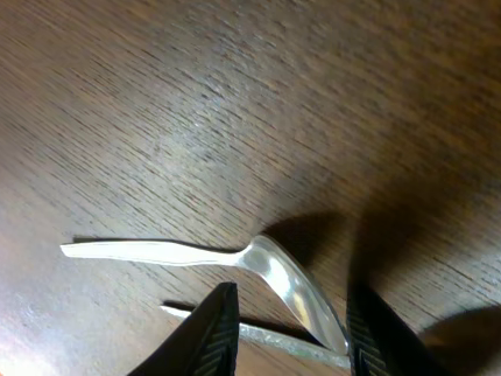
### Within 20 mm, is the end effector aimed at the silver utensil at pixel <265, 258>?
yes

